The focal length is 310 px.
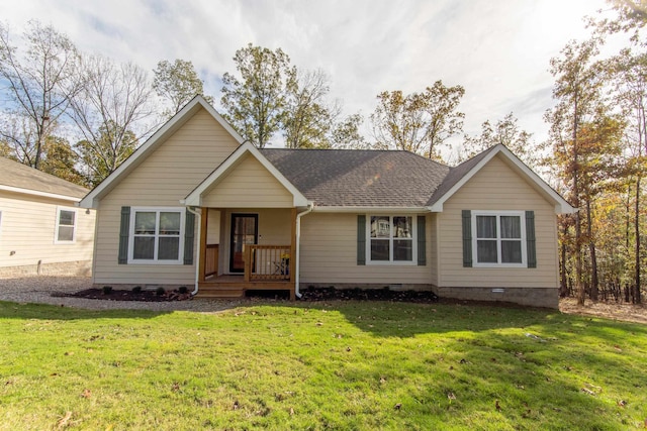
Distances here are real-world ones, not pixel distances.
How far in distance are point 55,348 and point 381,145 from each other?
23.7 m

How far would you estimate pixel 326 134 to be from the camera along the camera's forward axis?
26703 mm

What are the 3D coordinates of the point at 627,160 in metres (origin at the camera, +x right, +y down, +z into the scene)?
(12.32, -2.21, 12.45)

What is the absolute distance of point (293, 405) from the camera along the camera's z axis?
312cm

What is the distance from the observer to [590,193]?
13.0 meters

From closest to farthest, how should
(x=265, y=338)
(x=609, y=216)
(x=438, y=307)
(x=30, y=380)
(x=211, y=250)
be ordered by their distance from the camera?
(x=30, y=380) → (x=265, y=338) → (x=438, y=307) → (x=211, y=250) → (x=609, y=216)

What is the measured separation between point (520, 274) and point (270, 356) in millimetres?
8575

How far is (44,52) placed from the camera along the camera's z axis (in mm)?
20828

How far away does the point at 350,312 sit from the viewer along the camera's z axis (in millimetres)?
7434

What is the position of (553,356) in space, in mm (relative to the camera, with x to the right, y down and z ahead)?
(3564, 2193, 4758)

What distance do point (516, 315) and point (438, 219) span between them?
10.8 ft

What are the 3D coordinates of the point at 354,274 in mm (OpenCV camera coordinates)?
(1018, 1936, 10141)

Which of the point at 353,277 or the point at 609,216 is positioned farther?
the point at 609,216

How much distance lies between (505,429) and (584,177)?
14215mm

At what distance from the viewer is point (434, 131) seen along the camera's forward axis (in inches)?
920

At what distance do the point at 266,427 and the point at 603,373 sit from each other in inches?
183

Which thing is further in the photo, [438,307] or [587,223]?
[587,223]

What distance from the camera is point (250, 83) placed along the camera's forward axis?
2494 cm

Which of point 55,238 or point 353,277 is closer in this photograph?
point 353,277

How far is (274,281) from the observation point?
9.04 m

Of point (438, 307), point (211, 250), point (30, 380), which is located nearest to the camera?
point (30, 380)

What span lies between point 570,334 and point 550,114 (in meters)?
11.8

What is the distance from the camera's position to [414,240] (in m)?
10.2
